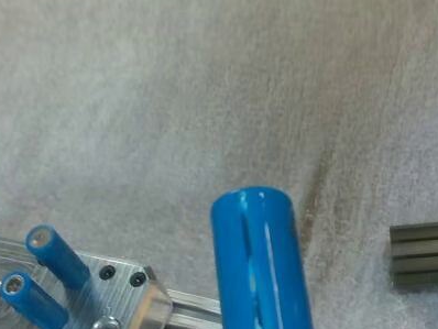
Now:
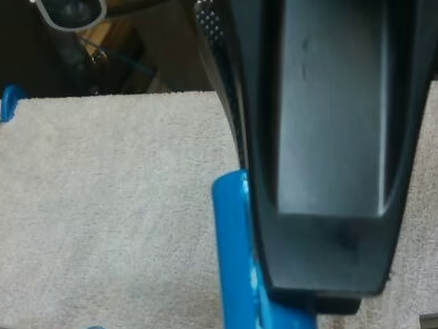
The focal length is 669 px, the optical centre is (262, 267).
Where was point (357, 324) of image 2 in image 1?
[324, 234]
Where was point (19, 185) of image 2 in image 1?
out of view
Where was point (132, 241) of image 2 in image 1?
[87, 139]
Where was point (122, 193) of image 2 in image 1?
[76, 85]
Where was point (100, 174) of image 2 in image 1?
[52, 64]
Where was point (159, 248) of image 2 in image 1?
[116, 147]
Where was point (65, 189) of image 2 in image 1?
[13, 79]
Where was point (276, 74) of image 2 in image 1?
out of view
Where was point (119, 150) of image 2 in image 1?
[73, 38]
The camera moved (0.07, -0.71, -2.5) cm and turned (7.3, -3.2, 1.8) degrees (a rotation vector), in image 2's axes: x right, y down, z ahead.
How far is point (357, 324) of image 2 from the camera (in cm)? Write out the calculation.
In image 1: (324, 234)
Lens distortion: small
Corrected for the turn = (324, 234) rotated by (-7.3, 3.2, -1.8) degrees = (362, 317)
Parallax in y = 317 - 324 = -7 px, too small to triangulate
Depth ≈ 48.6 cm
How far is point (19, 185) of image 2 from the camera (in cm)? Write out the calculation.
In image 1: out of view, so can't triangulate
Depth ≈ 68.7 cm
